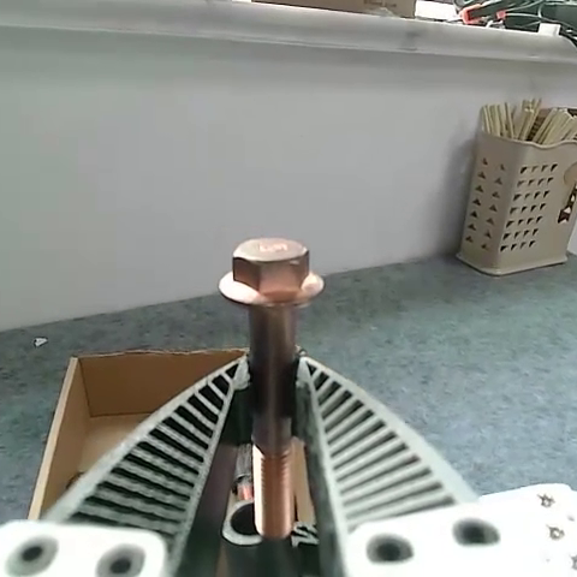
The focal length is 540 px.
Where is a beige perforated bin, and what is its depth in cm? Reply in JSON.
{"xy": [528, 186], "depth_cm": 62.2}
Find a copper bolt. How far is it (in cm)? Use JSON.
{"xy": [272, 279], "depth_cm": 11.1}
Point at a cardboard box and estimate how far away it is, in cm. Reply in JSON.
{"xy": [112, 391], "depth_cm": 37.2}
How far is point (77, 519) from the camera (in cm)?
8.1
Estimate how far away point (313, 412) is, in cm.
10.7
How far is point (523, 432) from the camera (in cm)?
40.4
